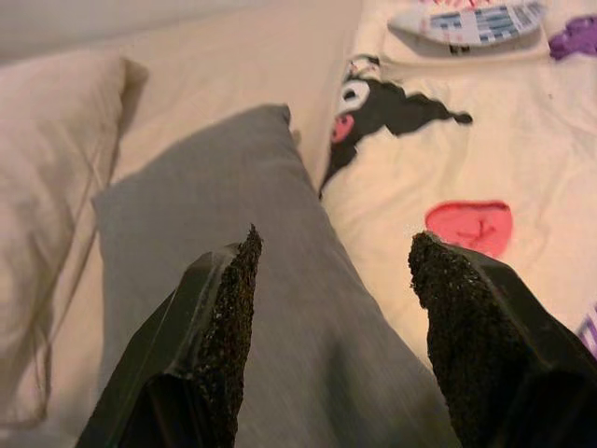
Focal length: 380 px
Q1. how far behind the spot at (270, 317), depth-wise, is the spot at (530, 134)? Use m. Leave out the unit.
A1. 0.138

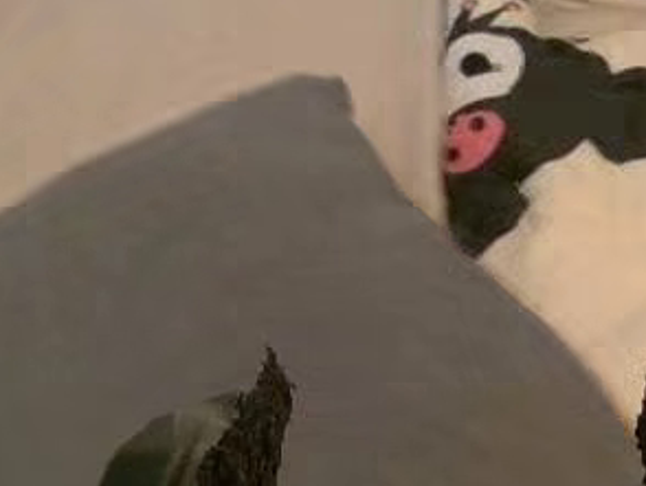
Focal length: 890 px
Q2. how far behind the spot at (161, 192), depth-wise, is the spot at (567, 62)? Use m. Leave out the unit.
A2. 0.133

